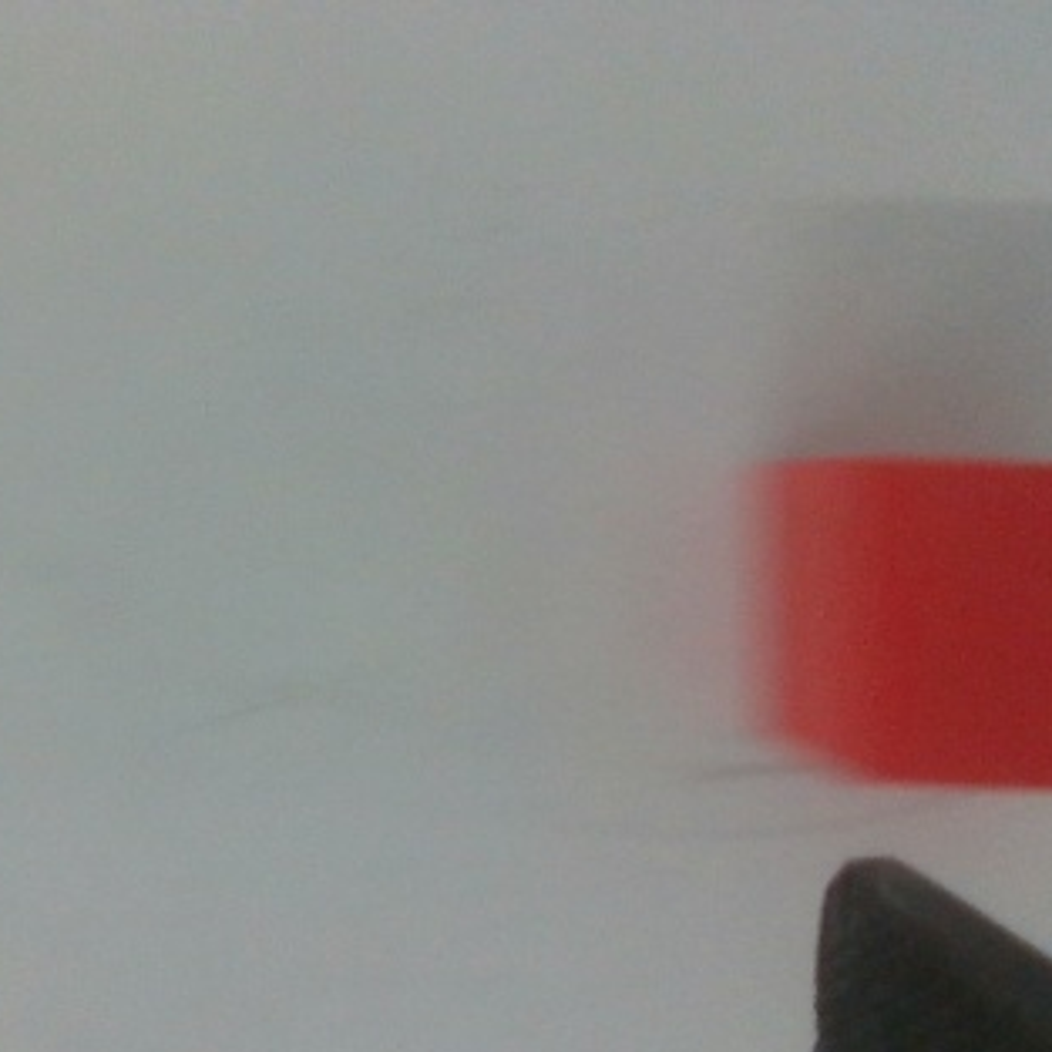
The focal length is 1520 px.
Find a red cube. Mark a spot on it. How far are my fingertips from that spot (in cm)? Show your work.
Where the fingertips would meet: pixel (375, 1002), depth ≈ 11.9 cm
Red cube: pixel (973, 576), depth ≈ 20.4 cm
Forward = object depth - fingertip depth = 20.4 - 11.9 = 8.5 cm
Right of the fingertips ≈ 8.3 cm
Down from the fingertips ≈ -3.5 cm
Distance = √(forward² + right² + down²) = √(8.5² + 8.3² + (-3.5)²) = 12.4 cm
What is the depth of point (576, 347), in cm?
26.8
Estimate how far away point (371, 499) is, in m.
0.270
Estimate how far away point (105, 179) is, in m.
0.269
